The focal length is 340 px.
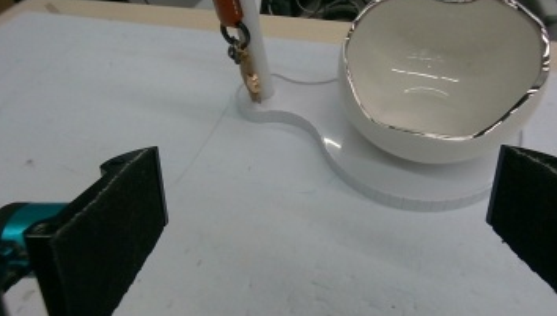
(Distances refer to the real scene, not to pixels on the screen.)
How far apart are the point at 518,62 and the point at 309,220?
0.18m

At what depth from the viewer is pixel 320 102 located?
12.45 inches

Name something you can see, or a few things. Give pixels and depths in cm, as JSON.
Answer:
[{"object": "hanging key", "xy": [241, 55], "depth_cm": 28.3}, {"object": "bowl", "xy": [442, 58], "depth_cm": 27.6}]

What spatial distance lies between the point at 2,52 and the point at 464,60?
59.9 centimetres

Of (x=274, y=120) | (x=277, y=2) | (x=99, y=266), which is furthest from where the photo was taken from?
(x=277, y=2)

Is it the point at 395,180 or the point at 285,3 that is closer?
the point at 395,180

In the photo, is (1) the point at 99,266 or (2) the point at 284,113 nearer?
(1) the point at 99,266

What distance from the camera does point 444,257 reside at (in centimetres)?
23.0

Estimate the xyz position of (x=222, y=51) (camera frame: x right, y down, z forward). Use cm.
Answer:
(-6.8, -13.2, 41.8)

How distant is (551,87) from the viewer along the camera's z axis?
30.7 cm

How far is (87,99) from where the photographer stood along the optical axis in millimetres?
396

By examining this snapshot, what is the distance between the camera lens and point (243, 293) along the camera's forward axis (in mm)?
236

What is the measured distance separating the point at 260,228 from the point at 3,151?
294mm

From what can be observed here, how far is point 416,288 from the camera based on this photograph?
220 millimetres

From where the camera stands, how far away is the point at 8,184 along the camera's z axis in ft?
1.09

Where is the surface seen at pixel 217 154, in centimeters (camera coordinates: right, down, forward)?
(-5.5, -0.3, 31.5)

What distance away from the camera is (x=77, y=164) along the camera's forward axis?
33.4cm

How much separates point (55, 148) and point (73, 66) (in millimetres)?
148
